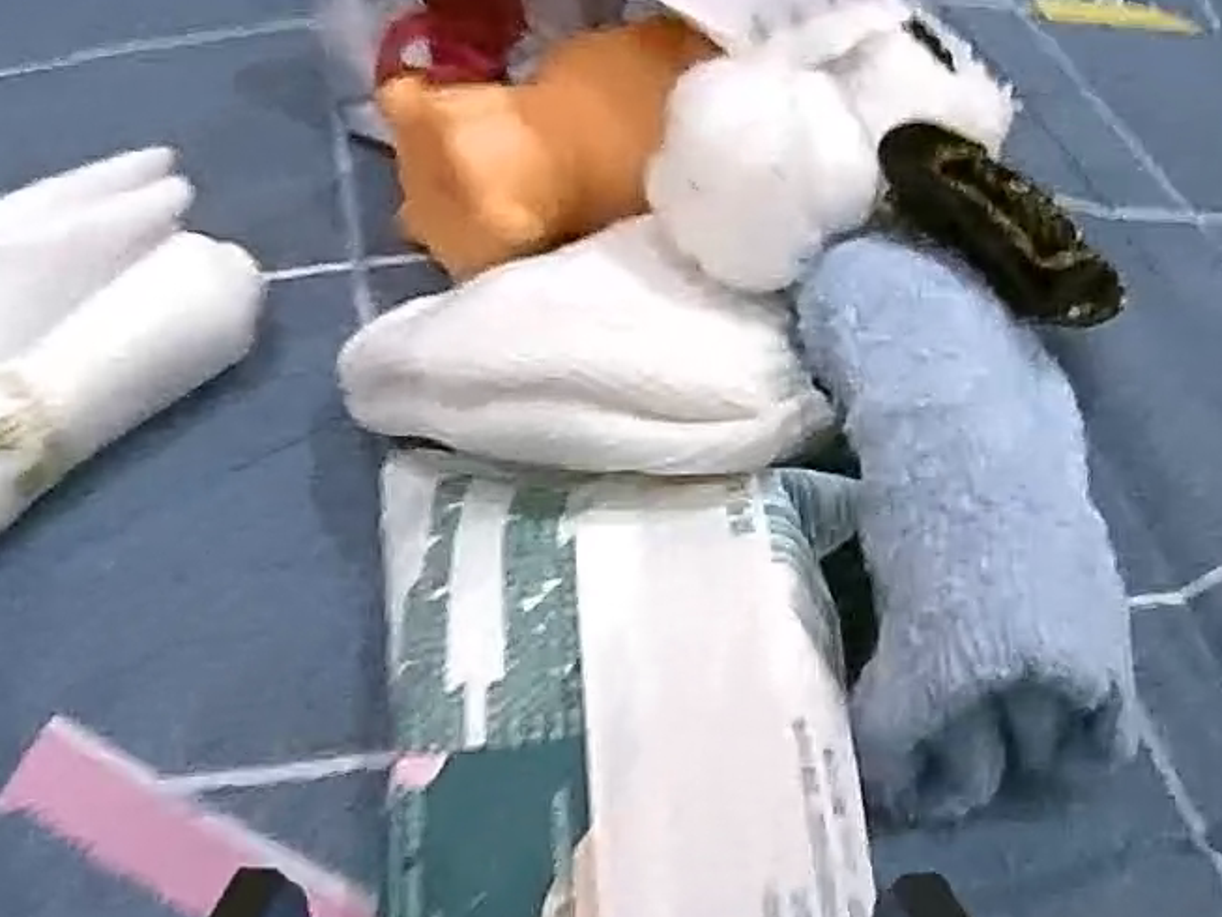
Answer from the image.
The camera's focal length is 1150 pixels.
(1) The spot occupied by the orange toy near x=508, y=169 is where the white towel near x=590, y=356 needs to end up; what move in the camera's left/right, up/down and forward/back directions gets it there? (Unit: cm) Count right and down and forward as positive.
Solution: [-1.7, -4.7, 3.9]
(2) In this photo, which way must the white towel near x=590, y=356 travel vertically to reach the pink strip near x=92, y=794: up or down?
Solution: down
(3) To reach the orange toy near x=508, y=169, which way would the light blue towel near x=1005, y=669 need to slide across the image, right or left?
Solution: left
